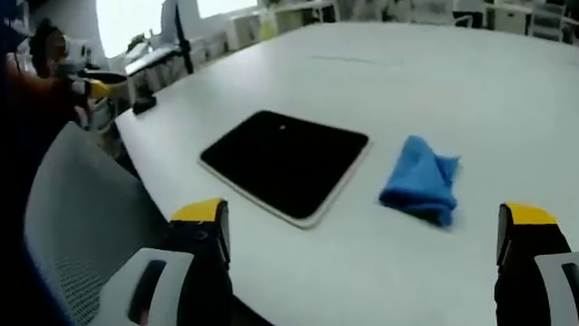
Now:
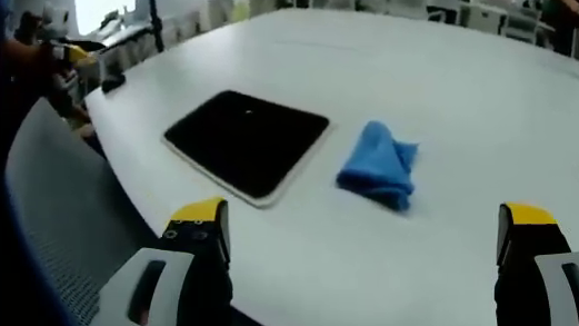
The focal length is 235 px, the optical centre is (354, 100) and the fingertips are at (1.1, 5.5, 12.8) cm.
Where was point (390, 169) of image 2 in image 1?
[432, 185]
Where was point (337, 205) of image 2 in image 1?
[378, 222]
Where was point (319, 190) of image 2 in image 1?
[362, 208]
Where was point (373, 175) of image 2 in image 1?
[416, 191]
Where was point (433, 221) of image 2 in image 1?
[473, 235]
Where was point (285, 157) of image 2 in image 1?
[326, 177]
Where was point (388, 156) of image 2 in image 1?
[430, 171]
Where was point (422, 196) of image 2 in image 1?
[464, 210]
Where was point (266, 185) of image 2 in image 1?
[308, 206]
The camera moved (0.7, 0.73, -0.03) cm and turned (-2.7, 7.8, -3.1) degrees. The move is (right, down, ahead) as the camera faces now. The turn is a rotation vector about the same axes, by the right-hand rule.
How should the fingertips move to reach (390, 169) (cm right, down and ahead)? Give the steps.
In image 1: (432, 185)
Lens distortion: small
Without the rotation = (432, 185) rotated by (2.7, -7.8, 3.1) degrees = (393, 173)
Shift in y = 173 - 169 = 4 px, too small to triangulate
Estimated depth ≈ 21.7 cm
Right of the camera ≈ 3.5 cm
Down from the camera ≈ 6.7 cm
From the fingertips = (right, down, depth) - fingertips = (3.5, 6.7, 21.7) - (1.1, 5.5, 12.8) = (2.4, 1.2, 8.9) cm
Between the fingers? no
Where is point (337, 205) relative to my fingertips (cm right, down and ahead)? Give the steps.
In image 1: (378, 222)
Lens distortion: too large to triangulate
Estimated depth ≈ 21.3 cm
Right of the camera ≈ -1.7 cm
Down from the camera ≈ 10.2 cm
From the fingertips = (right, down, depth) - fingertips = (-1.7, 10.2, 21.3) - (1.1, 5.5, 12.8) = (-2.8, 4.7, 8.5) cm
Between the fingers? no
